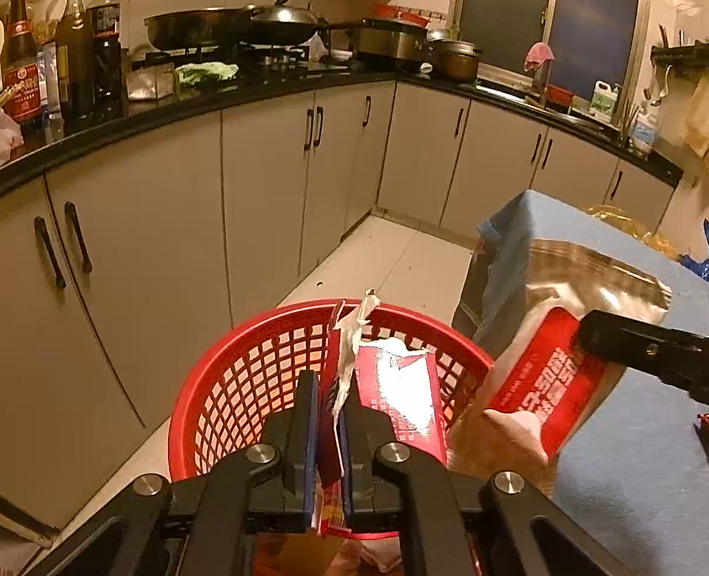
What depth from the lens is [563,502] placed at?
0.520 feet

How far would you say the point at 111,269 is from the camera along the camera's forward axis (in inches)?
21.03

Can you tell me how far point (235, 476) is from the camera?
0.070 metres

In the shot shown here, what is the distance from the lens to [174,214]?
63.7 cm

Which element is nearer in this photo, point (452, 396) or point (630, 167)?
point (452, 396)

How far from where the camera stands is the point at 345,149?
4.227 ft

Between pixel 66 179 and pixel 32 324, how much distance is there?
0.758 feet

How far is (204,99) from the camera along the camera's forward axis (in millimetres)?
575

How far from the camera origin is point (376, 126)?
1.482 meters

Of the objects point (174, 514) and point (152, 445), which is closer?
point (174, 514)

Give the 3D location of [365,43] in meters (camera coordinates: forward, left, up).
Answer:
(1.422, -0.073, 1.134)

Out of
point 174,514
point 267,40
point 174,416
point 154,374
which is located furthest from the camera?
point 267,40

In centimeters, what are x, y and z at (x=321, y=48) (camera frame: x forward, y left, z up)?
(139.1, 12.9, 108.6)

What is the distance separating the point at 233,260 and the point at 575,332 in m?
0.873

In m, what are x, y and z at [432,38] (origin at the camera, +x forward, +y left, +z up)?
(1.578, -0.442, 1.320)

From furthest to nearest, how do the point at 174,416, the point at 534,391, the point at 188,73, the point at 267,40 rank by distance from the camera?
the point at 267,40, the point at 188,73, the point at 174,416, the point at 534,391

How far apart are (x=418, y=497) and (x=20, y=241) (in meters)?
0.559

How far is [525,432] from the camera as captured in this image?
0.445 feet

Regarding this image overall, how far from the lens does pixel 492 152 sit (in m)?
1.491

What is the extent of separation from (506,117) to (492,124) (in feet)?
0.257

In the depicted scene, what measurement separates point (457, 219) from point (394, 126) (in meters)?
0.549

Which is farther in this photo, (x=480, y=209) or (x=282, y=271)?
(x=480, y=209)

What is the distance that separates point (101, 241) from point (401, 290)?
1157 millimetres
